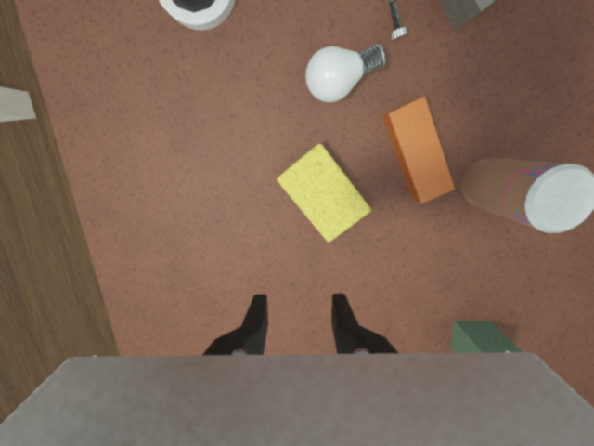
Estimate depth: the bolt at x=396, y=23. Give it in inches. 12.9
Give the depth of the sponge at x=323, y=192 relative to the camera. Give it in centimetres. 36.5
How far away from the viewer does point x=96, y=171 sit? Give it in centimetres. 39.1
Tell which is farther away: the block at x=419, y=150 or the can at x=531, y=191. block
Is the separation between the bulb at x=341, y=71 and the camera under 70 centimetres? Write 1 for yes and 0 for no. 1
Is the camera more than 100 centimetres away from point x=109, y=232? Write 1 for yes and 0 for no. 0
